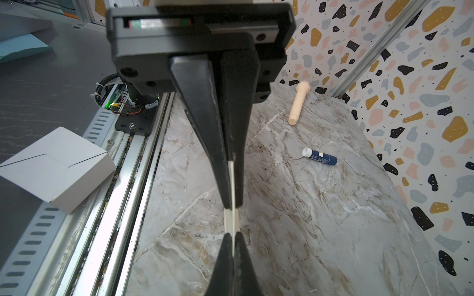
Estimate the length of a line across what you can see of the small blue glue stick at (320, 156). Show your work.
Real size ~ 10.3 cm
Opposite edges: (302, 150), (336, 162)
Size in the image = sqrt((336 - 302)**2 + (162 - 150)**2) = 36 px
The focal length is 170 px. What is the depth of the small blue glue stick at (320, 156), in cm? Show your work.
Distance = focal length * real size / size in the image = 170 * 10.3 / 36 = 48.6 cm
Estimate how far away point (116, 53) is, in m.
0.076
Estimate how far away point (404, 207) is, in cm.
49.0
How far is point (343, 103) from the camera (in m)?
0.739
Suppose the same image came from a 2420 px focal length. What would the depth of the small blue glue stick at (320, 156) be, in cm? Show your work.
Distance = focal length * real size / size in the image = 2420 * 10.3 / 36 = 692.4 cm
